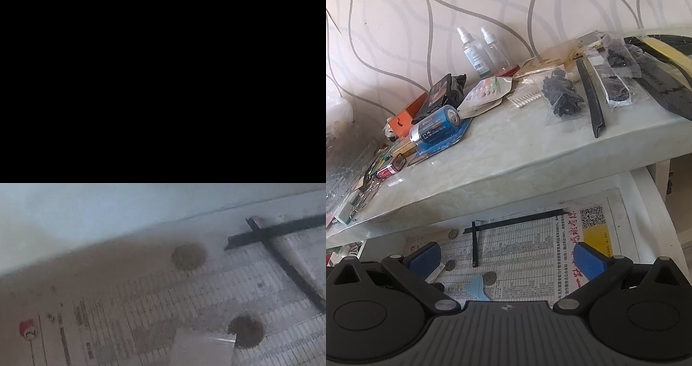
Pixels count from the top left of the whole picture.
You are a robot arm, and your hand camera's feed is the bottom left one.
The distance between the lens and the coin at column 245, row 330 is 18.5 cm.
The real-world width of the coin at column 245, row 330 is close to 1.7 cm.
